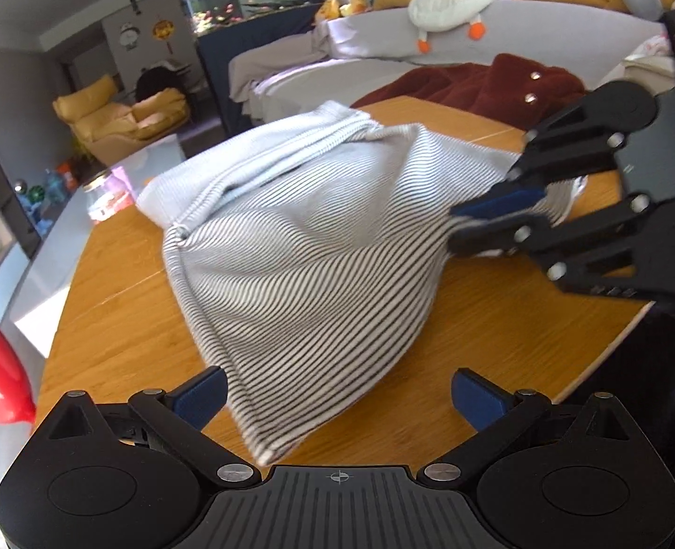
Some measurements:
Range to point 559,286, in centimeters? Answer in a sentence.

The estimated depth of point 559,286 from the camera is 12.9 cm.

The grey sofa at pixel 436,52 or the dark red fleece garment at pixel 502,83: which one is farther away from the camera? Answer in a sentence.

Of the grey sofa at pixel 436,52 and the dark red fleece garment at pixel 502,83, the camera is farther from the grey sofa.

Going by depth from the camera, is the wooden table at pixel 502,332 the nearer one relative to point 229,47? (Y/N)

Y.

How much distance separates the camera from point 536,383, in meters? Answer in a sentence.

From where the picture was taken, point 536,383 is about 0.146 m away.

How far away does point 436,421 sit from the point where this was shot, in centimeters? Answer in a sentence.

Point 436,421 is at a depth of 14.6 cm.

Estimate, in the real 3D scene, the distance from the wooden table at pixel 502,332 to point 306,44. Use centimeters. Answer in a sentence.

From the wooden table at pixel 502,332 to point 306,44 it is 232.1 cm.

